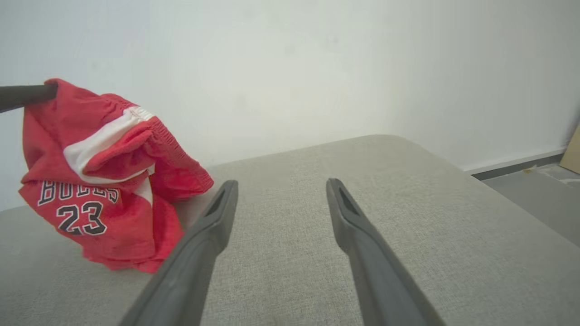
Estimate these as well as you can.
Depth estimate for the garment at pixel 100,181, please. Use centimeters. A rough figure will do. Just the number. 19
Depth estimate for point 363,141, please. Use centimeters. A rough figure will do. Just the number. 48
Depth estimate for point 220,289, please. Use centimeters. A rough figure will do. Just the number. 22
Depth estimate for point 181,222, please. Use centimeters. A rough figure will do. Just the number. 30
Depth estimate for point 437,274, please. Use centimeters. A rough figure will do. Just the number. 20
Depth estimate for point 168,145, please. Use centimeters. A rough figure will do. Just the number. 23
